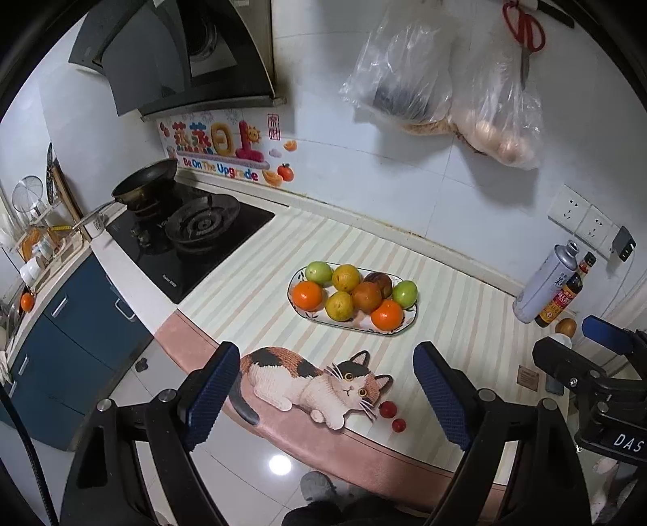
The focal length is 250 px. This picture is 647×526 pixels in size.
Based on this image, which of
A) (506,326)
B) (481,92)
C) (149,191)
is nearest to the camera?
(481,92)

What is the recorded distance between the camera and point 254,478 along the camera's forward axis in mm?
832

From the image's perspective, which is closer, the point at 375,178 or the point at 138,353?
the point at 375,178

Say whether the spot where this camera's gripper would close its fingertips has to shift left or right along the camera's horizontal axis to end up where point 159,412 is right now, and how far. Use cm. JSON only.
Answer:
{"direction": "left", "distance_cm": 5.6}

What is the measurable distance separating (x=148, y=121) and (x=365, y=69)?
1.116 meters

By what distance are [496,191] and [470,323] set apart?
0.308 meters

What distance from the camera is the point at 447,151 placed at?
17.12 inches

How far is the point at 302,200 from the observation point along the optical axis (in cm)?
74.5

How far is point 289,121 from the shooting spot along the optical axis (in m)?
0.575

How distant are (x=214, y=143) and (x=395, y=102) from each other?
71.7 centimetres

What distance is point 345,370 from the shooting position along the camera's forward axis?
1.455 feet

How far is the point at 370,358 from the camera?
0.460 m

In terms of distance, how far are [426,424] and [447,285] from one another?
347mm

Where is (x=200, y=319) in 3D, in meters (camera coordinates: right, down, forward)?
(-0.284, 0.100, 0.511)

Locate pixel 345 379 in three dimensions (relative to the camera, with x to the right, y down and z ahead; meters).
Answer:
(0.038, 0.193, 0.432)

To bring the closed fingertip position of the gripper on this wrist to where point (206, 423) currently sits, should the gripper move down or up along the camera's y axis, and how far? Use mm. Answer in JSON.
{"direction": "down", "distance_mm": 21}

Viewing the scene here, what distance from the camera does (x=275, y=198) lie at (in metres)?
0.793

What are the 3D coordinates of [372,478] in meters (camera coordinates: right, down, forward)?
(0.078, 0.339, 0.306)

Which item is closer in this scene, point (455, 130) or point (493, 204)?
point (455, 130)

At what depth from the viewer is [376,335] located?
1.617 ft

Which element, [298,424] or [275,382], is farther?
[275,382]

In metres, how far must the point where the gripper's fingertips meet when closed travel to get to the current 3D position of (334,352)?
0.359

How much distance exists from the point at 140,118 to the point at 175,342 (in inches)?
41.87

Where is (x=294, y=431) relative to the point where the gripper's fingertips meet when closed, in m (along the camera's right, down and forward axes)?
(-0.054, 0.235, 0.235)

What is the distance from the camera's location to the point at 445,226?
0.567 metres

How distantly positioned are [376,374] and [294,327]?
0.192 m

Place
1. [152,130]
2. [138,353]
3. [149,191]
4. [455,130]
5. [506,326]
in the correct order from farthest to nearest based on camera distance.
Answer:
[138,353] → [152,130] → [149,191] → [506,326] → [455,130]
